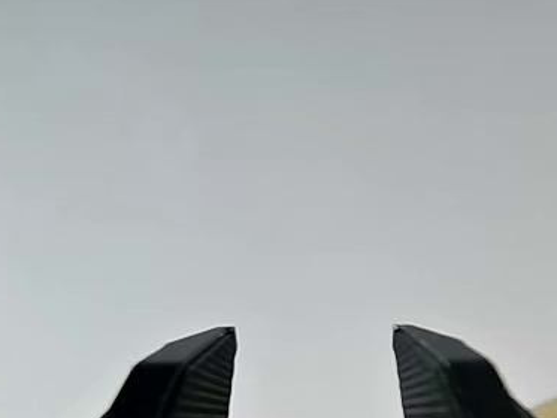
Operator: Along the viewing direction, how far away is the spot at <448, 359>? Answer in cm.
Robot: 6.8 cm or so.
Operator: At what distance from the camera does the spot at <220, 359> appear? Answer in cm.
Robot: 8.4 cm or so.
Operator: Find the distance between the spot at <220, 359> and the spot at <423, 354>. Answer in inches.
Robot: Looks like 1.5 in.
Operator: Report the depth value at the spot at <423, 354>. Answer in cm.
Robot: I'd say 7.4 cm.
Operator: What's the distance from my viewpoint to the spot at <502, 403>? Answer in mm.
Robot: The spot at <502, 403> sits about 59 mm away.
